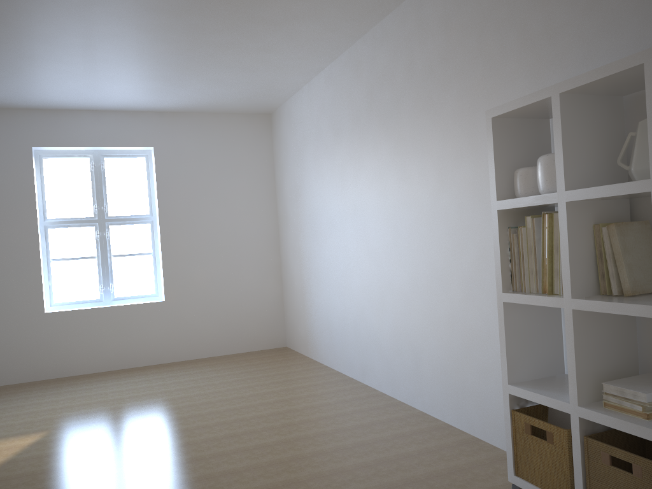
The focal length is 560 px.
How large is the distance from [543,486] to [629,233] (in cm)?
110

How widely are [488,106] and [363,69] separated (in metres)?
1.59

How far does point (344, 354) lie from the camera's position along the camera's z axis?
514 cm

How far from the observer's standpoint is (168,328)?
6285mm

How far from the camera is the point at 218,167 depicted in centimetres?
651

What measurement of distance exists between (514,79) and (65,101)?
4519 millimetres

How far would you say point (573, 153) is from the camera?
7.05 ft

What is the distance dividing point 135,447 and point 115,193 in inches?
139

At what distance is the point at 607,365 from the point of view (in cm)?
221

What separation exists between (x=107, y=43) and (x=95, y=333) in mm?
3148

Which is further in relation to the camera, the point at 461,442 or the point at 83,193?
the point at 83,193

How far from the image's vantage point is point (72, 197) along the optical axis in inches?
243

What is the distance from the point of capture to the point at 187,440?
3.64 meters

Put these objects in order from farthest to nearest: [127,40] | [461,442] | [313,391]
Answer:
1. [313,391]
2. [127,40]
3. [461,442]

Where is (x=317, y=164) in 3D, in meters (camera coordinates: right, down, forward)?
(-0.08, -0.86, 5.44)

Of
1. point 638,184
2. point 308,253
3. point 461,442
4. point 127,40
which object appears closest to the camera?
point 638,184

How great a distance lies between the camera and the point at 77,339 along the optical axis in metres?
5.94

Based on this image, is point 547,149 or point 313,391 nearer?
point 547,149

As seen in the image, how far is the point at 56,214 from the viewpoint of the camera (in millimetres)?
6107

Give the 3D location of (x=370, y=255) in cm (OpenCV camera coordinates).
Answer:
(36, 2, 450)

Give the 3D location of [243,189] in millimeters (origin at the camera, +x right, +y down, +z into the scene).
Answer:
(-966, -750, 6615)

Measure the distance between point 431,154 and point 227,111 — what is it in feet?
11.5

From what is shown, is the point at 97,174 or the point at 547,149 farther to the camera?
the point at 97,174
